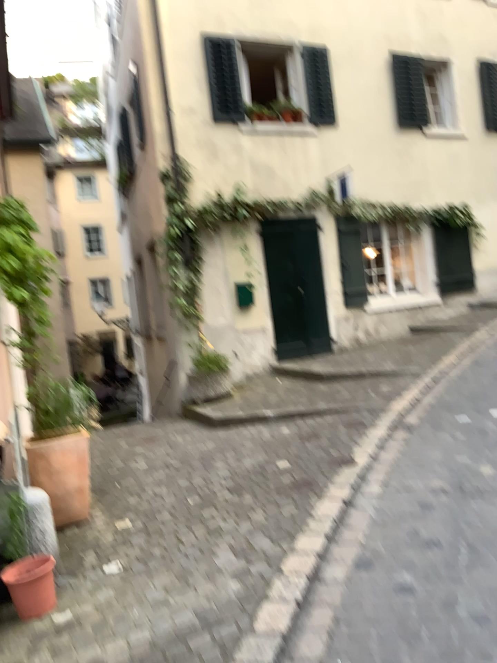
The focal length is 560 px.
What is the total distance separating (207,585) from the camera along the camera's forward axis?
9.02 feet

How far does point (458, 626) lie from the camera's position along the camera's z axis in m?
2.18

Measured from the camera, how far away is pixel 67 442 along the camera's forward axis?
12.9 ft

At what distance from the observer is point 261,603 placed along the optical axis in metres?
2.49

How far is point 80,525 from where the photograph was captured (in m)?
3.89

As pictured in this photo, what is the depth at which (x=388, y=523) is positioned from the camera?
3152 millimetres

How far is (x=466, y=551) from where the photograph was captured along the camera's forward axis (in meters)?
2.73

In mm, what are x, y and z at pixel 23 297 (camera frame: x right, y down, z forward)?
(-1642, -230, 4035)

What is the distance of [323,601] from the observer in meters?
2.50

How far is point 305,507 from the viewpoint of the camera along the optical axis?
3.48 meters

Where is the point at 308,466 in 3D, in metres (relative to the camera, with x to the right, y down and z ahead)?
(0.44, 1.03, 4.20)

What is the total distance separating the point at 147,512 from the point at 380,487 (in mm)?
1623

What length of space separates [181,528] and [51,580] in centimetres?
88

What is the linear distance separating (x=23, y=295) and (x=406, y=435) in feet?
10.4

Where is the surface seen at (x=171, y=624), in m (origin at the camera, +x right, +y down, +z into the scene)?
(-0.35, 1.31, 2.47)
